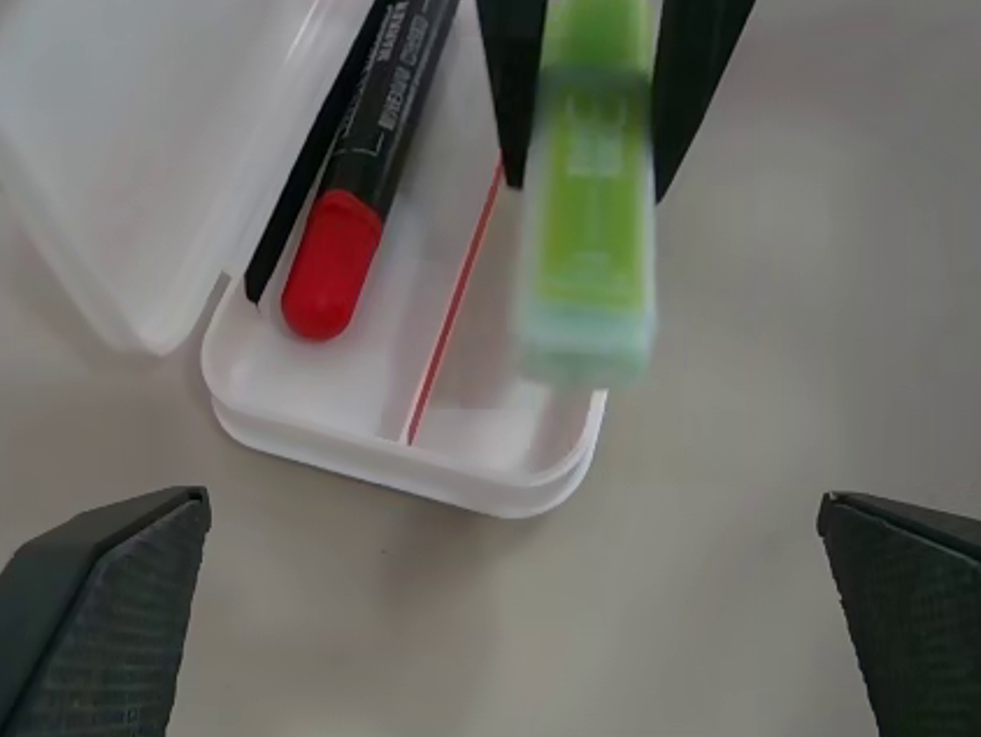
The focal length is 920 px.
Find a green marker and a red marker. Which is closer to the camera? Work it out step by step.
Green marker: pixel (586, 296), depth ≈ 14.3 cm
Red marker: pixel (345, 226), depth ≈ 20.8 cm
Compare the depths: 14.3 < 20.8
Answer: green marker
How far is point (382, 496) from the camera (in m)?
0.208
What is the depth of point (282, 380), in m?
0.220
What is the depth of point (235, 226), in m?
0.191
